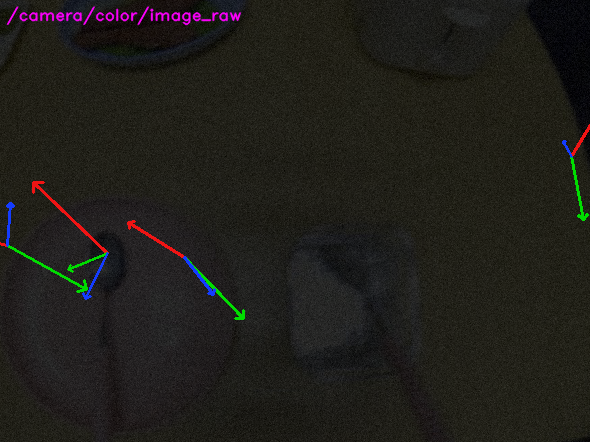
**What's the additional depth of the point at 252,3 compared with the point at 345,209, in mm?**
62

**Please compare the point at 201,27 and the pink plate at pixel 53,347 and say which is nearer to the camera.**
pink plate at pixel 53,347

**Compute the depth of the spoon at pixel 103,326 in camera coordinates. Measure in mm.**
309

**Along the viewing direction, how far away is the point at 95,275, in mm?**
321

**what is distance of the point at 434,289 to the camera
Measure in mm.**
359

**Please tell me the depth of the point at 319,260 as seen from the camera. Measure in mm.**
349

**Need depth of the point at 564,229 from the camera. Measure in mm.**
391

